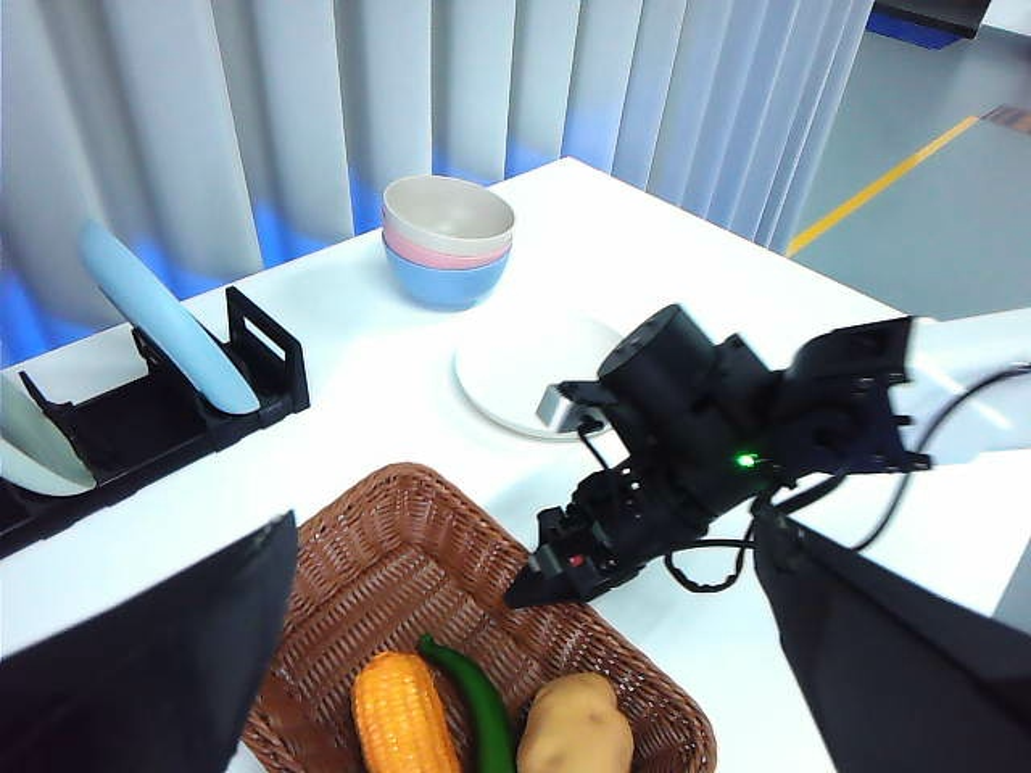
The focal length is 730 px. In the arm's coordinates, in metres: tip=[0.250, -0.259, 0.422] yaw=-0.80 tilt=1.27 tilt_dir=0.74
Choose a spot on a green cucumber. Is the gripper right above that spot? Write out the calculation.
Green cucumber: at (476, 701)
Where the gripper would land: below the image
Error right in the image ~ -0.001 m
Error up in the image ~ 0.167 m
Image right, in the arm's axes = (cos(yaw), sin(yaw)) = (cos(-0.80), sin(-0.80)) = (0.697, -0.717)
Image up, in the arm's axes = (-sin(yaw), cos(yaw)) = (0.717, 0.697)
Move = error right * image right + error up * image up = -0.001 * (0.697, -0.717) + 0.167 * (0.717, 0.697) = (0.119, 0.117) m
New position = tip + move = (0.250, -0.259) + (0.119, 0.117) = (0.369, -0.142) m
Length of the move = sqrt(0.119**2 + 0.117**2) = 0.167 m
Lined up (within 0.02 m)? 0.167 >= 0.02, so no
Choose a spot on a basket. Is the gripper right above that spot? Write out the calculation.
Basket: at (405, 485)
Where the gripper would land: below the image
Error right in the image ~ -0.065 m
Error up in the image ~ 0.305 m
Image right, in the arm's axes = (cos(yaw), sin(yaw)) = (cos(-0.80), sin(-0.80)) = (0.697, -0.717)
Image up, in the arm's axes = (-sin(yaw), cos(yaw)) = (0.717, 0.697)
Move = error right * image right + error up * image up = -0.065 * (0.697, -0.717) + 0.305 * (0.717, 0.697) = (0.173, 0.259) m
New position = tip + move = (0.250, -0.259) + (0.173, 0.259) = (0.423, 0.000) m
Length of the move = sqrt(0.173**2 + 0.259**2) = 0.311 m
Lined up (within 0.02 m)? 0.311 >= 0.02, so no
